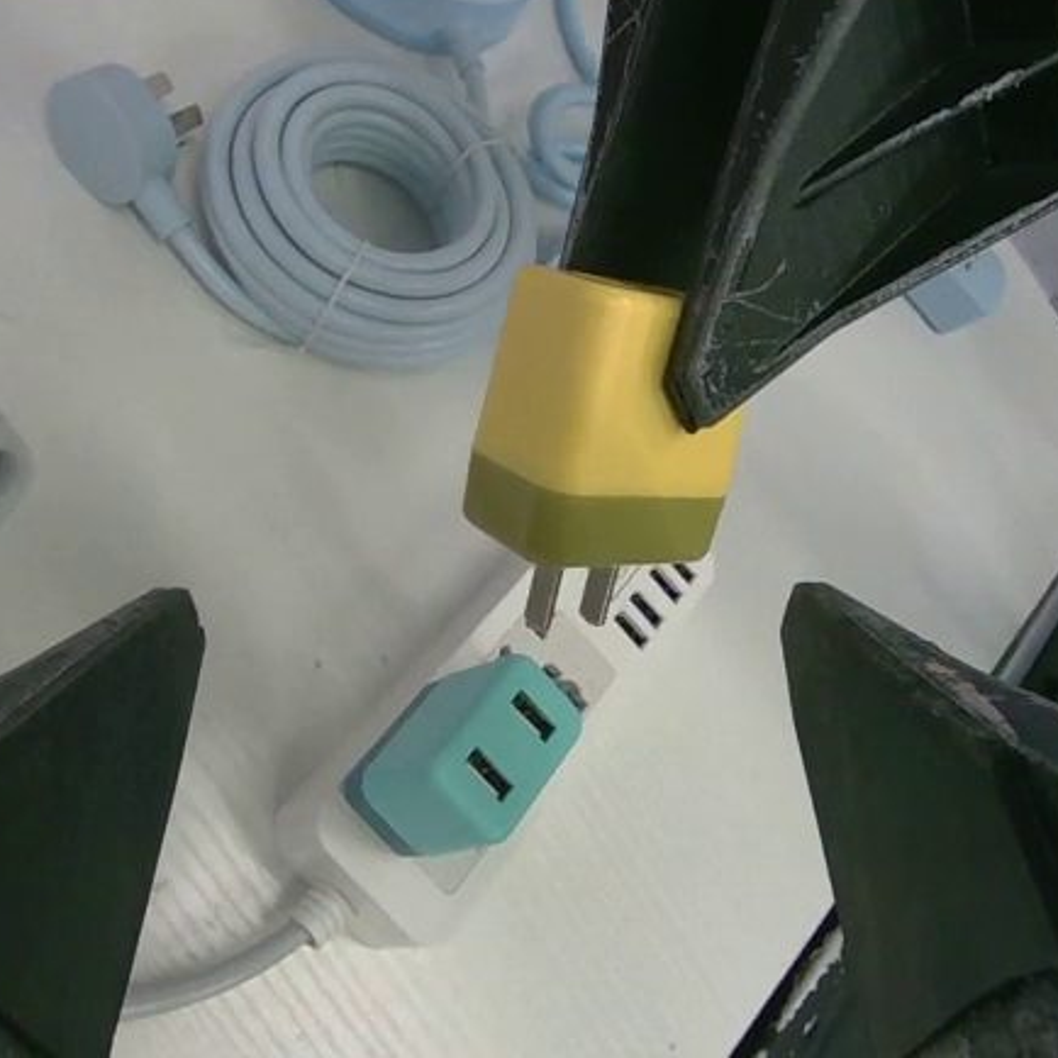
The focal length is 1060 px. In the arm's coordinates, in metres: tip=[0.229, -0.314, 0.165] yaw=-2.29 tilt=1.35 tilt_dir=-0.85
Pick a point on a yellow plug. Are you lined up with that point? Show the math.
Yellow plug: pixel (598, 483)
Where the gripper would land if lowered straight down: (200, 772)
Error right in the picture ≈ 0.016 m
Error up in the picture ≈ 0.020 m
Picture right, in the arm's axes = (cos(yaw), sin(yaw)) = (cos(-2.29), sin(-2.29)) = (-0.659, -0.752)
Picture up, in the arm's axes = (-sin(yaw), cos(yaw)) = (0.752, -0.659)
Move = error right × picture right + error up × picture up = 0.016 × (-0.659, -0.752) + 0.020 × (0.752, -0.659) = (0.004, -0.025) m
Target = tip + move = (0.229, -0.314) + (0.004, -0.025) = (0.233, -0.339) m
Distance to move = √(0.004² + (-0.025)²) = 0.025 m
Lined up (within 0.02 m)? 0.025 ≥ 0.02, so no
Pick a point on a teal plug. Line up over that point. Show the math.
Teal plug: pixel (447, 778)
Where the gripper would land if lowered straight down: (200, 772)
Error right in the picture ≈ 0.033 m
Error up in the picture ≈ -0.010 m
Picture right, in the arm's axes = (cos(yaw), sin(yaw)) = (cos(-2.29), sin(-2.29)) = (-0.659, -0.752)
Picture up, in the arm's axes = (-sin(yaw), cos(yaw)) = (0.752, -0.659)
Move = error right × picture right + error up × picture up = 0.033 × (-0.659, -0.752) + (-0.010) × (0.752, -0.659) = (-0.029, -0.018) m
Target = tip + move = (0.229, -0.314) + (-0.029, -0.018) = (0.200, -0.332) m
Distance to move = √((-0.029)² + (-0.018)²) = 0.034 m
Already lined up (within 0.02 m)? 0.034 ≥ 0.02, so no
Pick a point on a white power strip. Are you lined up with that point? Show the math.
White power strip: pixel (413, 893)
Where the gripper would land if lowered straight down: (200, 772)
Error right in the picture ≈ 0.047 m
Error up in the picture ≈ -0.029 m
Picture right, in the arm's axes = (cos(yaw), sin(yaw)) = (cos(-2.29), sin(-2.29)) = (-0.659, -0.752)
Picture up, in the arm's axes = (-sin(yaw), cos(yaw)) = (0.752, -0.659)
Move = error right × picture right + error up × picture up = 0.047 × (-0.659, -0.752) + (-0.029) × (0.752, -0.659) = (-0.053, -0.016) m
Target = tip + move = (0.229, -0.314) + (-0.053, -0.016) = (0.176, -0.330) m
Distance to move = √((-0.053)² + (-0.016)²) = 0.055 m
Lined up (within 0.02 m)? 0.055 ≥ 0.02, so no
